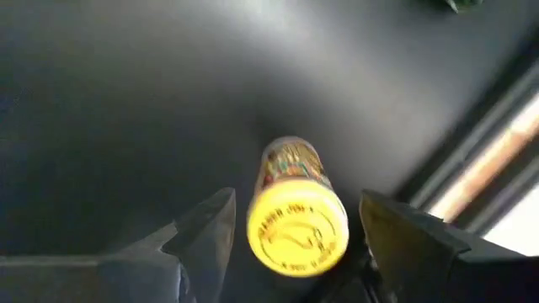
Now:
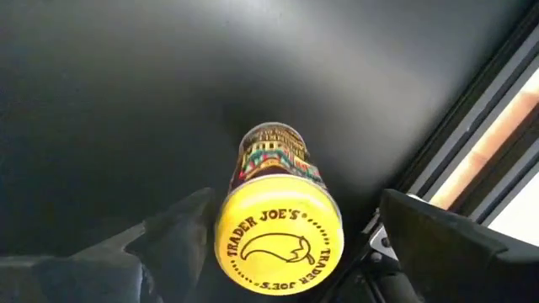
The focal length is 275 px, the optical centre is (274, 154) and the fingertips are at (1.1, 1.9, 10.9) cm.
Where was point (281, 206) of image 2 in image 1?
[301, 203]
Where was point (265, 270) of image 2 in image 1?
[286, 253]
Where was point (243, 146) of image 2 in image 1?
[269, 155]
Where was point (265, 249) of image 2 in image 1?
[288, 236]
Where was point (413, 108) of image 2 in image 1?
[414, 132]
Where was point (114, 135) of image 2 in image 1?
[158, 135]
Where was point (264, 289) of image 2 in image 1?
[283, 269]
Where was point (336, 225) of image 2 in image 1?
[342, 223]
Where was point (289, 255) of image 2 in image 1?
[305, 242]
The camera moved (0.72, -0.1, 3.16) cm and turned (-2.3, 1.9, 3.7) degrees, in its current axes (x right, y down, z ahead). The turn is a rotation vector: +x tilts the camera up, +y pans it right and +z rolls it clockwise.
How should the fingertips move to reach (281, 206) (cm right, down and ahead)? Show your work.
Same point in image 1: (301, 203)
Lens distortion: small
Corrected for the turn = (301, 203) rotated by (2.3, -1.9, -3.7) degrees = (294, 190)
Disparity in y = 190 - 206 = -16 px
Pixels from centre = 190 - 154 = 36 px
Depth = (focal length * move down - pixels from centre * move ahead) / disparity = (275 * (-0.1) - 36 * 3.16) / (-16) = (-27.5 - 113.76) / (-16) = -141.26 / (-16) = 8.8 cm
Right of the camera = (x - centre x) * depth / focal length = (281 - 274) * 8.8 / 275 = 0.2 cm
Down from the camera = (y - centre y) * depth / focal length = (206 - 154) * 8.8 / 275 = 1.7 cm
Offset = (right, down, depth) - fingertips = (0.2, 1.7, 8.8) - (1.1, 1.9, 10.9) = (-0.9, -0.2, -2.1) cm
Would the fingertips close on that exact spot? yes
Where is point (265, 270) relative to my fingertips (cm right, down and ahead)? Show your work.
Same point in image 1: (286, 253)
Lens distortion: small
Corrected for the turn = (286, 253) rotated by (2.3, -1.9, -3.7) degrees = (283, 240)
Disparity in y = 240 - 270 = -30 px
Pixels from centre = 240 - 154 = 86 px
Depth = (focal length * move down - pixels from centre * move ahead) / disparity = (275 * (-0.1) - 86 * 3.16) / (-30) = (-27.5 - 271.76) / (-30) = -299.26 / (-30) = 10.0 cm
Right of the camera = (x - centre x) * depth / focal length = (265 - 274) * 10.0 / 275 = -0.3 cm
Down from the camera = (y - centre y) * depth / focal length = (270 - 154) * 10.0 / 275 = 4.2 cm
Offset = (right, down, depth) - fingertips = (-0.3, 4.2, 10.0) - (1.1, 1.9, 10.9) = (-1.4, 2.3, -0.9) cm
Would the fingertips close on that exact spot? no
